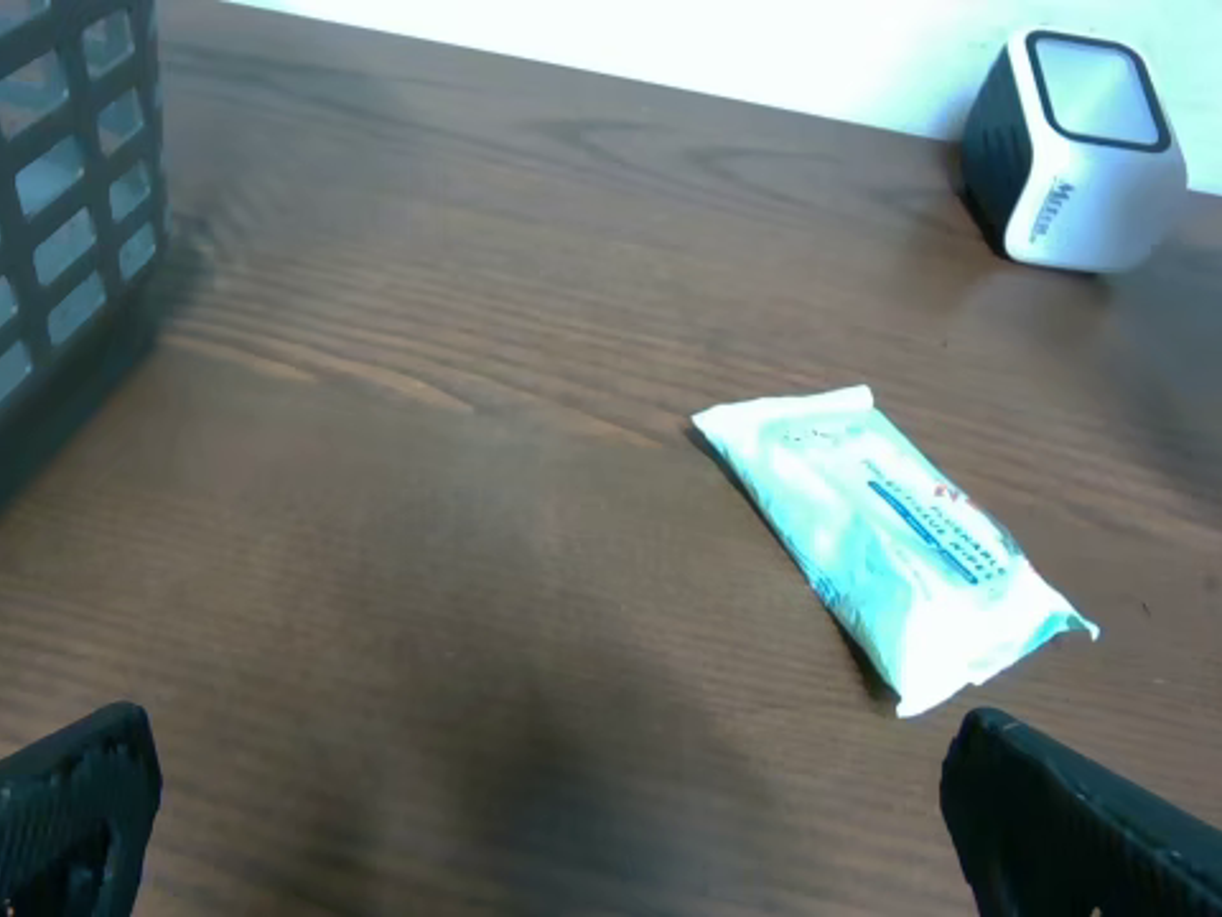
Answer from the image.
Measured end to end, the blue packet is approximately 11.6 centimetres.
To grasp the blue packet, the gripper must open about 5.8 centimetres.
